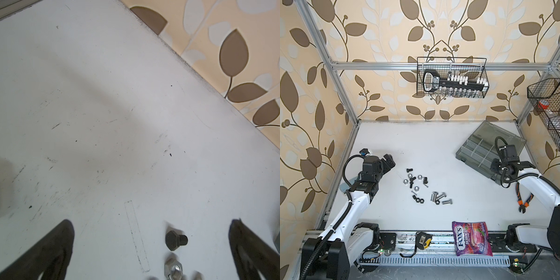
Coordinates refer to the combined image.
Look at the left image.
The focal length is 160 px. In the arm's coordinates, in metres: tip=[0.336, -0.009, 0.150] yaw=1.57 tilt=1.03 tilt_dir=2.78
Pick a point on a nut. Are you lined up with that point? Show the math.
Nut: at (174, 270)
Where the gripper would land if it went straight down: (95, 227)
Offset right in the picture ≈ 0.114 m
Offset up in the picture ≈ -0.052 m
Picture right, in the arm's axes = (cos(yaw), sin(yaw)) = (cos(1.57), sin(1.57)) = (0.001, 1.000)
Picture up, in the arm's axes = (-sin(yaw), cos(yaw)) = (-1.000, 0.001)
Move = offset right × picture right + offset up × picture up = 0.114 × (0.001, 1.000) + (-0.052) × (-1.000, 0.001) = (0.052, 0.114) m
Goal = tip + move = (0.336, -0.009) + (0.052, 0.114) = (0.388, 0.105) m
Distance to move = √(0.052² + 0.114²) = 0.125 m
Lined up (within 0.02 m)? 0.125 ≥ 0.02, so no
